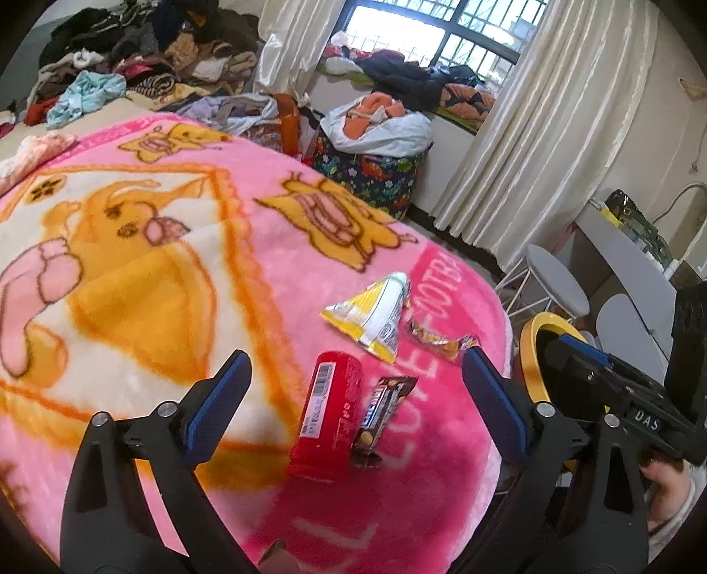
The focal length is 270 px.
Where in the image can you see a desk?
[619,247]

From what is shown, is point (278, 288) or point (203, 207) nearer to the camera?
point (278, 288)

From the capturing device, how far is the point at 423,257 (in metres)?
0.369

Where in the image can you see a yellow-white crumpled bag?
[376,316]

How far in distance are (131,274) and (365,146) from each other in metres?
1.036

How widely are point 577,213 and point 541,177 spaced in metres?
0.288

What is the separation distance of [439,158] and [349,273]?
1346mm

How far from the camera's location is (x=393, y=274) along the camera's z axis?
0.268 meters

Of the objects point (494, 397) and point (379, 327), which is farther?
point (379, 327)

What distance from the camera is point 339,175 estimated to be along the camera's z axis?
1.169 metres

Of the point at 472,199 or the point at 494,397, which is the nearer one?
the point at 494,397

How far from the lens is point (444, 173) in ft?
4.517

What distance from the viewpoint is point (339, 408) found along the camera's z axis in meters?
0.153

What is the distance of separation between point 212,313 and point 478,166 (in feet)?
4.303

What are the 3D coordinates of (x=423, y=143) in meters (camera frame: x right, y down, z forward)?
(0.306, -0.601, 1.056)

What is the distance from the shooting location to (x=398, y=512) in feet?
0.428

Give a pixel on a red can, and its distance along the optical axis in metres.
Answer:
[327, 420], 0.144 metres

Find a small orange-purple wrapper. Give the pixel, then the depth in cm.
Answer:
[442,340], 26.2 cm

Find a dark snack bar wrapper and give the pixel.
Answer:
[382,417]

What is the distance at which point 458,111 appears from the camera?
1166mm

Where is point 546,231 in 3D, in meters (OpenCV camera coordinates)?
(1.012, -0.260, 1.146)

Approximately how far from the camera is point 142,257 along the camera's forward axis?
18.1cm

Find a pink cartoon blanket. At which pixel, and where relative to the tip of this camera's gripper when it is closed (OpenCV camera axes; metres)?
(133, 247), offset (-0.213, -0.067, 0.068)
